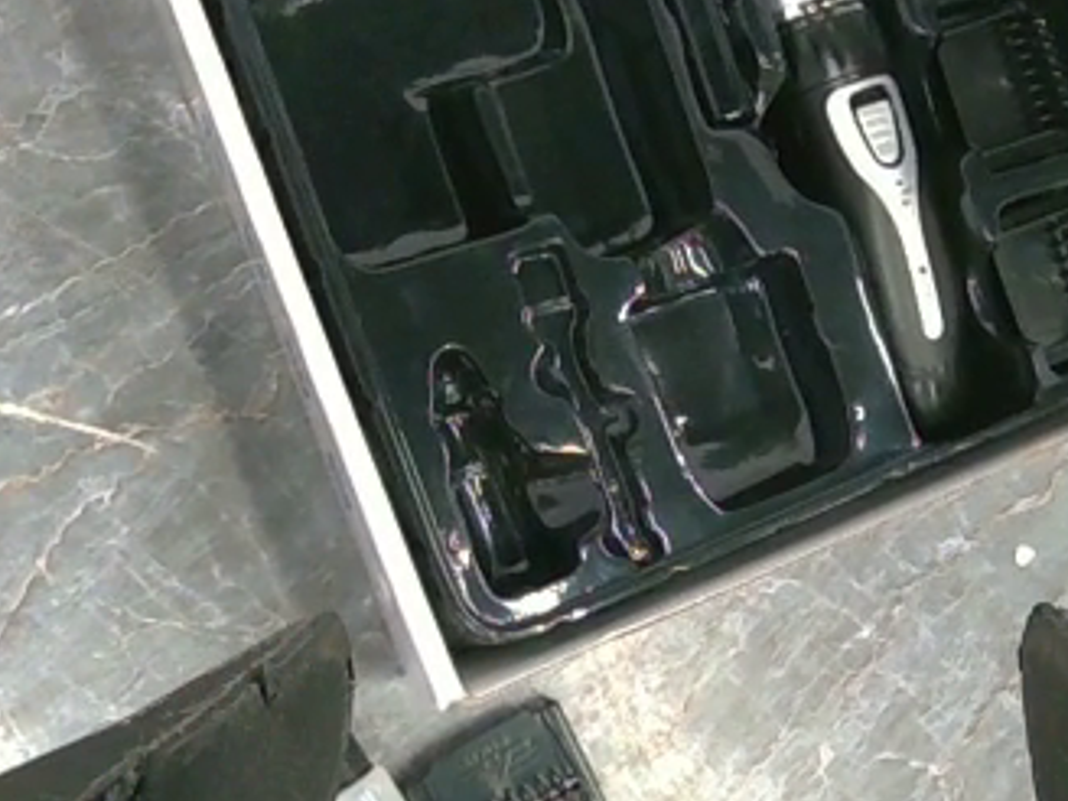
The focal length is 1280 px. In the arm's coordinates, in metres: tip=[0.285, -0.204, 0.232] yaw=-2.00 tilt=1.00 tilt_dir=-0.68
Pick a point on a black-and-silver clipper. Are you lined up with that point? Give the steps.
Black-and-silver clipper: pixel (844, 131)
Spot straight below the gripper: (442, 609)
Offset right in the image ≈ 0.111 m
Offset up in the image ≈ 0.131 m
Image right, in the arm's axes = (cos(yaw), sin(yaw)) = (cos(-2.00), sin(-2.00)) = (-0.416, -0.909)
Image up, in the arm's axes = (-sin(yaw), cos(yaw)) = (0.909, -0.416)
Move = offset right * image right + offset up * image up = 0.111 * (-0.416, -0.909) + 0.131 * (0.909, -0.416) = (0.073, -0.155) m
New position = tip + move = (0.285, -0.204) + (0.073, -0.155) = (0.358, -0.359) m
Length of the move = sqrt(0.073^2 + (-0.155)^2) = 0.171 m
Lined up (within 0.02 m)? 0.171 >= 0.02, so no
